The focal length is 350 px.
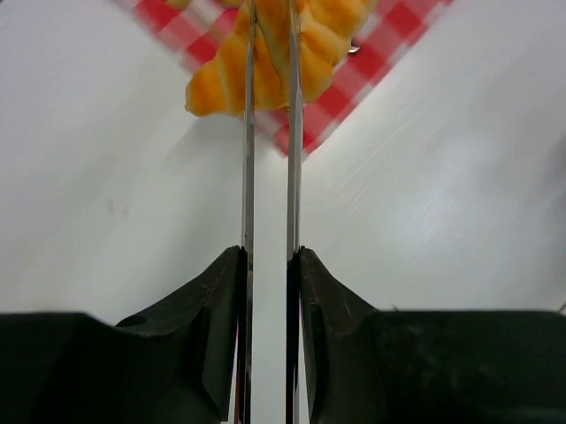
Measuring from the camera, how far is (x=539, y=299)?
42.2 cm

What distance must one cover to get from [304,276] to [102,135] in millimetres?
342

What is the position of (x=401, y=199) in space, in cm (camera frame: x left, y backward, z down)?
(-13.2, -39.6, -1.5)

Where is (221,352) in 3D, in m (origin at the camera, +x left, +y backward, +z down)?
(0.018, -0.094, 0.038)

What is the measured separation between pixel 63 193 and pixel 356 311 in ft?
1.28

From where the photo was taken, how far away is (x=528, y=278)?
0.42 meters

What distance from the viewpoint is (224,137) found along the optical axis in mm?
375

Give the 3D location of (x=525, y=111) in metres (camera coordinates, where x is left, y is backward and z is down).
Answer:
(-0.277, -0.397, -0.117)

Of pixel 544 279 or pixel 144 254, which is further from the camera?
pixel 544 279

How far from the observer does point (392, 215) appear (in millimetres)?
397

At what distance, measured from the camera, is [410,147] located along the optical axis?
391mm

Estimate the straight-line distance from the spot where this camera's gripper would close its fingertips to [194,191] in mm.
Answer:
252

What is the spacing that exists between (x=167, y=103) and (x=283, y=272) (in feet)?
0.73

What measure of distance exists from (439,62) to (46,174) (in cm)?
44.5

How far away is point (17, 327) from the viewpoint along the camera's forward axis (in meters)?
0.03

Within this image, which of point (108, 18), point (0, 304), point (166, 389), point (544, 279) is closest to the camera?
point (166, 389)

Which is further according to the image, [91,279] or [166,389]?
[91,279]

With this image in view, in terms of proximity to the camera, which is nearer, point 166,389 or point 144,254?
point 166,389

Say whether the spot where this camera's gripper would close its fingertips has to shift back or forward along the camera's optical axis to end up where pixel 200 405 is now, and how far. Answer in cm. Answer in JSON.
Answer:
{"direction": "back", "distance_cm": 7.5}

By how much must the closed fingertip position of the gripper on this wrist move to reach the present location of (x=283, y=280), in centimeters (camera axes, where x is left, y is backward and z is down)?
(-0.3, -24.7, 5.9)

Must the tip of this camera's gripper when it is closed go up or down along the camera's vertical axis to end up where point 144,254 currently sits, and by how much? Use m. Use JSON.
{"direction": "down", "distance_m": 0.029}

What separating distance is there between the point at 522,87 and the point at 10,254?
23.66 inches

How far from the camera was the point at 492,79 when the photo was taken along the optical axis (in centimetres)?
38.9

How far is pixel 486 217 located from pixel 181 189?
0.35 meters

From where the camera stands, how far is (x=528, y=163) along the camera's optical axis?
0.40m

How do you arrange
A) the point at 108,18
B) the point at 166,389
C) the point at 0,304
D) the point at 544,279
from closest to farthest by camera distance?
the point at 166,389 → the point at 108,18 → the point at 0,304 → the point at 544,279

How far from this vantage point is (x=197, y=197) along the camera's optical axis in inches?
14.96
